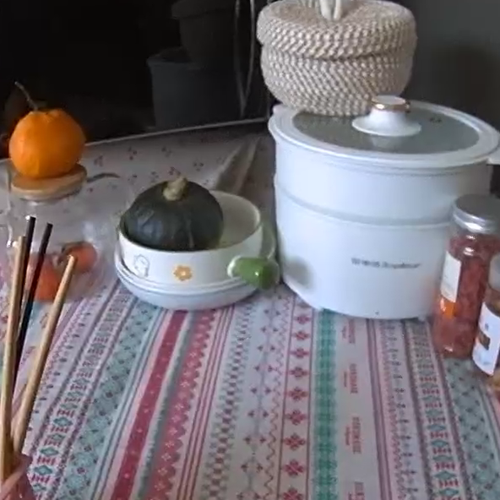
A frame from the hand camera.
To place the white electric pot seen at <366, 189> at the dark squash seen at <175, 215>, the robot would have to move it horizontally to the left in the image.
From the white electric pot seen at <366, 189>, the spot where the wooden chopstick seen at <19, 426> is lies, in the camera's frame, 20 centimetres to the left, 17 centimetres down and 24 centimetres back.
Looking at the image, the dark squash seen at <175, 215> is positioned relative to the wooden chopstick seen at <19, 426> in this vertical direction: up.
